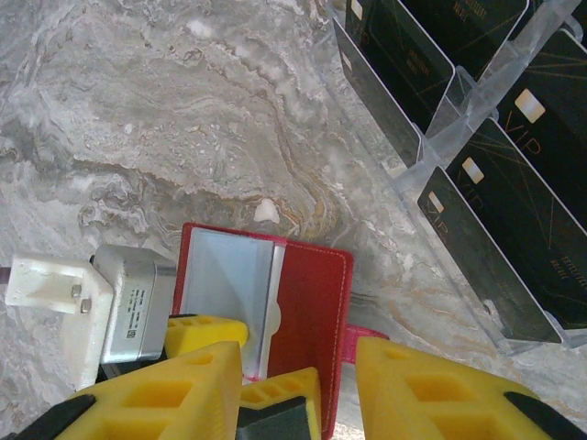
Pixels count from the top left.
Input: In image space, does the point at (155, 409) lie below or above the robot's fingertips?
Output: below
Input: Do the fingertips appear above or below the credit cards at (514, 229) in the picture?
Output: below
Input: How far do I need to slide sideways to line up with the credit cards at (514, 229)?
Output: right by 91 millimeters
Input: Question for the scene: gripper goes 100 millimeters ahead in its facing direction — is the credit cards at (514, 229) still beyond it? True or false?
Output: false
